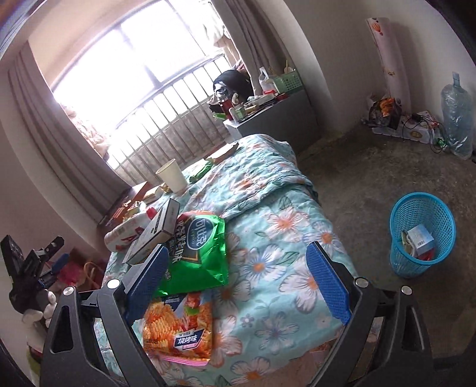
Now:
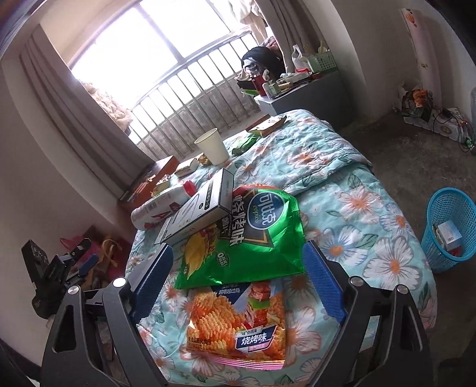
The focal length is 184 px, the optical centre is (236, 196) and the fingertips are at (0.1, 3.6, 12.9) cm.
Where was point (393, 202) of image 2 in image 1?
[323, 220]
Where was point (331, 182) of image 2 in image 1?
[264, 205]
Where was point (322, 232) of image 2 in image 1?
[249, 251]
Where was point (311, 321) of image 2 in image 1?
[232, 327]
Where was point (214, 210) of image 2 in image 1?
[159, 234]
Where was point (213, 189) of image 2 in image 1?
[161, 216]
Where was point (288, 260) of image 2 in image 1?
[212, 275]
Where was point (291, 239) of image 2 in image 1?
[215, 257]
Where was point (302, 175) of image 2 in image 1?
[238, 200]
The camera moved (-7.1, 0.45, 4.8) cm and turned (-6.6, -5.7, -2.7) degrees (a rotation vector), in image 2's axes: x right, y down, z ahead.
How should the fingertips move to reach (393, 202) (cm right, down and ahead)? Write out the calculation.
Same point in image 1: (323, 220)
Lens distortion: too large to triangulate
Depth ≈ 18.6 cm
Right of the camera ≈ 22.1 cm
Down from the camera ≈ 0.8 cm
Offset = (right, down, depth) − fingertips = (22.1, 0.8, 18.6) − (0.1, 3.6, 12.9) = (22.0, -2.8, 5.7) cm
Would closing now pinch that exact spot? no
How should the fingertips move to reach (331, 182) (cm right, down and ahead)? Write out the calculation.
Same point in image 1: (264, 205)
Lens distortion: too large to triangulate
Depth ≈ 26.2 cm
Right of the camera ≈ 15.1 cm
Down from the camera ≈ -2.2 cm
Offset = (right, down, depth) − fingertips = (15.1, -2.2, 26.2) − (0.1, 3.6, 12.9) = (15.0, -5.8, 13.3) cm
Would closing now pinch that exact spot? no
